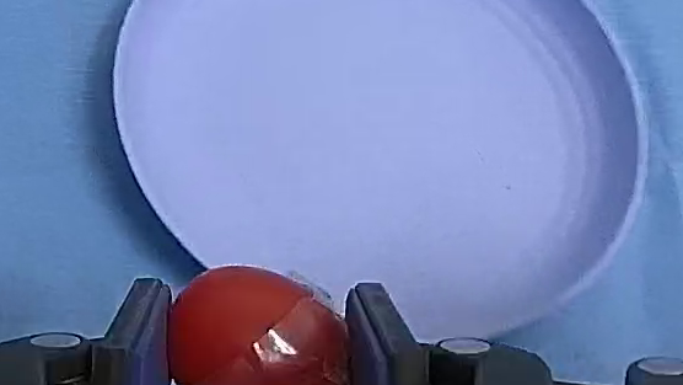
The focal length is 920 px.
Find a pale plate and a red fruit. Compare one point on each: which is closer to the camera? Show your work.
Pale plate: at (378, 110), depth ~ 34.7 cm
Red fruit: at (256, 368), depth ~ 13.3 cm
Depths: 13.3 < 34.7
Closer to the camera: red fruit
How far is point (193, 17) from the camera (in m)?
0.35
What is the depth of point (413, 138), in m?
0.34
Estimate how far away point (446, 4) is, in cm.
37.6
